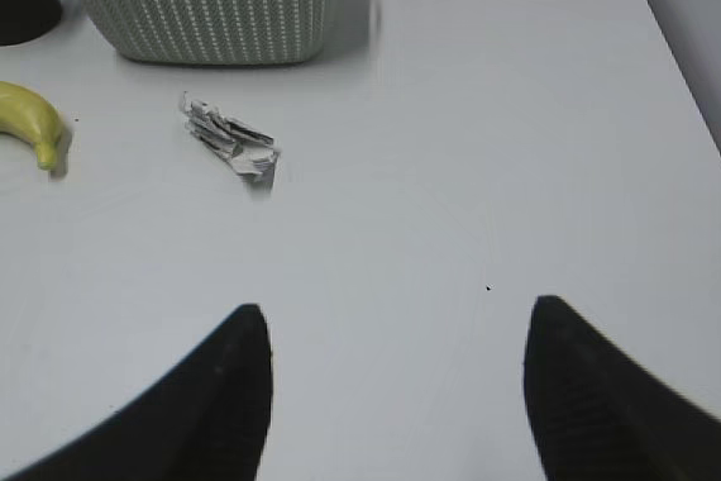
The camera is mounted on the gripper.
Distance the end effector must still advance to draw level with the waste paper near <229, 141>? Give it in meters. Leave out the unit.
0.322
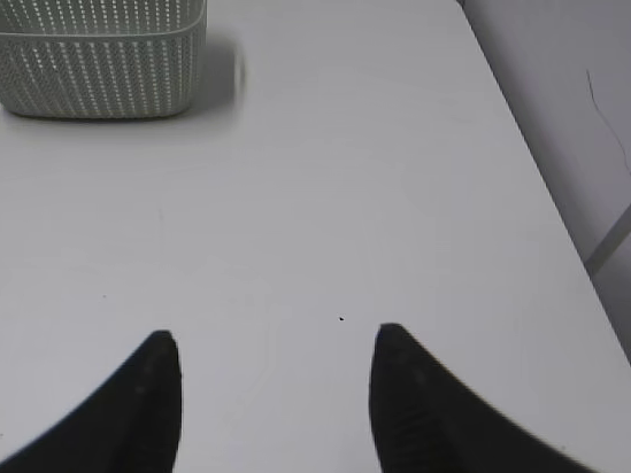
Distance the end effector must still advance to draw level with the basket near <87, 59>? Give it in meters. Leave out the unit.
0.368
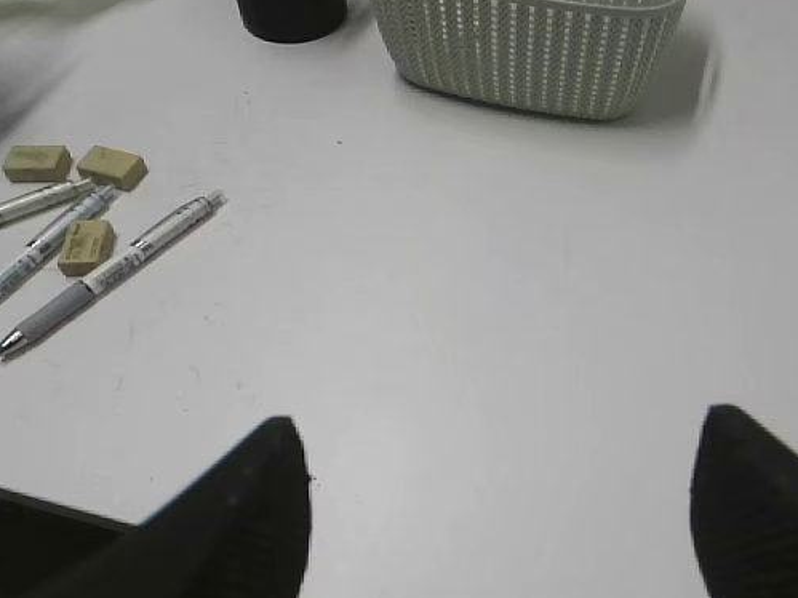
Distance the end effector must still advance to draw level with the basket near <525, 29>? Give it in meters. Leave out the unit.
0.385
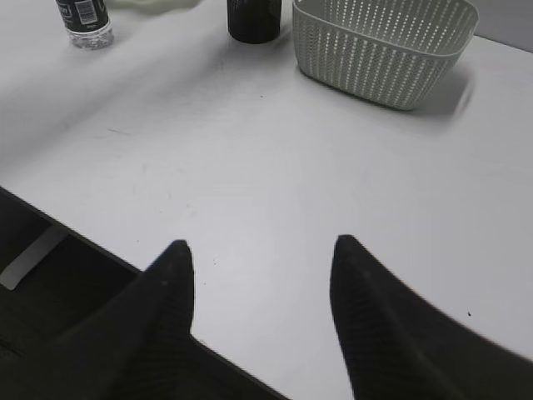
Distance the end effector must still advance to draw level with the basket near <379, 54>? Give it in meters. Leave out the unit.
0.360
